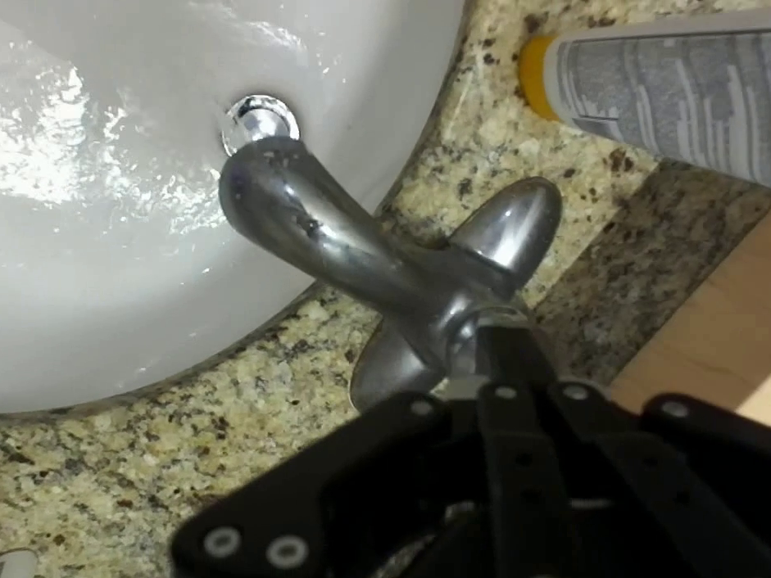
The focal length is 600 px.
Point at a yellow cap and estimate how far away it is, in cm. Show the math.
Position in the image: (530, 60)
Edges: (535, 37), (540, 115)
Size in pixels = sqrt((540 - 535)^2 + (115 - 37)^2) = 78 px
Actual size: about 3.4 cm
Distance from the camera = focal length * actual size / size in pixels = 600 * 3.4 / 78 = 26.2 cm
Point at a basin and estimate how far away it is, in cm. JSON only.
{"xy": [75, 279], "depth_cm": 29.0}
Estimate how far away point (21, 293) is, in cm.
28.6
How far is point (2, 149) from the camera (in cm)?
26.2
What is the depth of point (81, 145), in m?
0.269
